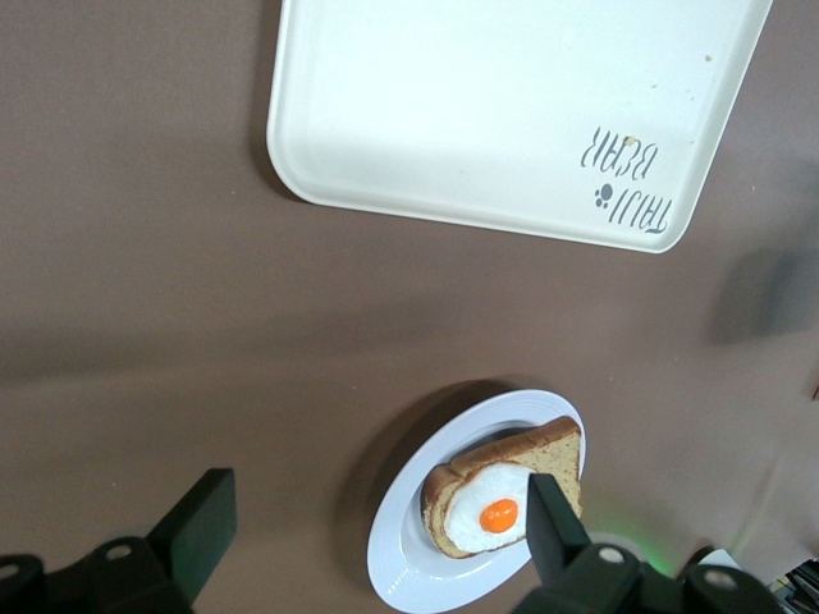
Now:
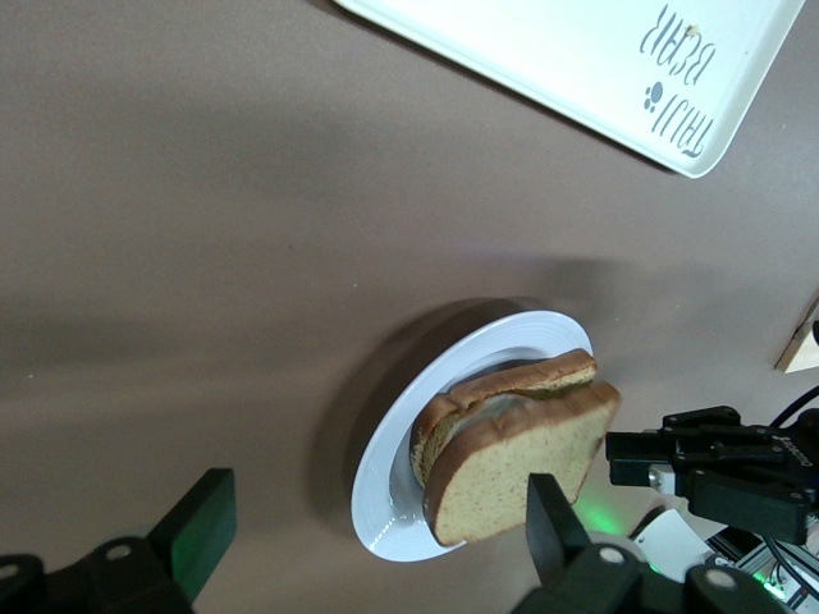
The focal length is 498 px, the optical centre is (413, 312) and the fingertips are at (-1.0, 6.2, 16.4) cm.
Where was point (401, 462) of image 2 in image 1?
[411, 524]
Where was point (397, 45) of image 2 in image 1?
[353, 212]
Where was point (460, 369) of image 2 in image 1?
[456, 441]
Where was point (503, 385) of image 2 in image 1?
[496, 455]
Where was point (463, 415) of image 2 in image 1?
[463, 483]
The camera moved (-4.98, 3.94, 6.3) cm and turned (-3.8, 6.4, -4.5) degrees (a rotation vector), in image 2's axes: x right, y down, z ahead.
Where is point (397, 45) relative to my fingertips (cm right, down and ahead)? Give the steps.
In image 1: (353, 212)
Lens distortion: small
Corrected for the turn = (353, 212) rotated by (3.8, -6.4, 4.5) degrees = (304, 168)
Shift in y = 168 - 45 = 123 px
Pixels from centre = 168 - 312 = -144 px
Depth = (focal length * move down - pixels from centre * move ahead) / shift = (498 * 3.94 - (-144) * 6.3) / 123 = (1962.12 - (-907.2)) / 123 = 2869.32 / 123 = 23.3 cm
Right of the camera = (x - centre x) * depth / focal length = (397 - 413) * 23.3 / 498 = -0.7 cm
Down from the camera = (y - centre y) * depth / focal length = (45 - 312) * 23.3 / 498 = -12.5 cm
From the fingertips = (right, down, depth) - fingertips = (-0.7, -12.5, 23.3) - (-1.0, 6.2, 16.4) = (0.3, -18.7, 6.9) cm
Would the fingertips close on that exact spot? no
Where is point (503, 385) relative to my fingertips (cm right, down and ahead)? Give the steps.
In image 1: (496, 455)
Lens distortion: small
Corrected for the turn = (496, 455) rotated by (3.8, -6.4, 4.5) degrees = (429, 422)
Shift in x = 429 - 503 = -74 px
Pixels from centre = 429 - 413 = 16 px
Depth = (focal length * move right - pixels from centre * move ahead) / shift = (498 * (-4.98) - 16 * 6.3) / (-74) = (-2480.04 - 100.8) / (-74) = -2580.84 / (-74) = 34.9 cm
Right of the camera = (x - centre x) * depth / focal length = (503 - 413) * 34.9 / 498 = 6.3 cm
Down from the camera = (y - centre y) * depth / focal length = (385 - 312) * 34.9 / 498 = 5.1 cm
From the fingertips = (right, down, depth) - fingertips = (6.3, 5.1, 34.9) - (-1.0, 6.2, 16.4) = (7.3, -1.1, 18.5) cm
Would the fingertips close on that exact spot? no
